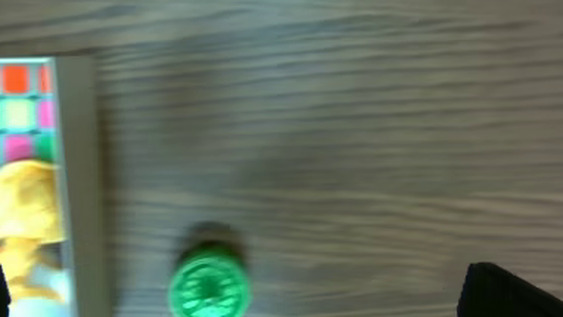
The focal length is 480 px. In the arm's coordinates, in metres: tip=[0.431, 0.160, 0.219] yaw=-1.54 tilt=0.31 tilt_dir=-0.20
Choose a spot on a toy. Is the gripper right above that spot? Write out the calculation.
Toy: at (12, 218)
Where the gripper would land: (202, 126)
Gap right in the image ≈ -0.099 m
Gap up in the image ≈ -0.038 m
Image right, in the arm's axes = (cos(yaw), sin(yaw)) = (cos(-1.54), sin(-1.54)) = (0.031, -1.000)
Image up, in the arm's axes = (-sin(yaw), cos(yaw)) = (1.000, 0.031)
Move = gap right * image right + gap up * image up = -0.099 * (0.031, -1.000) + (-0.038) * (1.000, 0.031) = (-0.041, 0.098) m
Goal = tip + move = (0.431, 0.160) + (-0.041, 0.098) = (0.390, 0.258) m
Distance to move = sqrt((-0.041)^2 + 0.098^2) = 0.106 m
Lined up (within 0.02 m)? 0.106 >= 0.02, so no
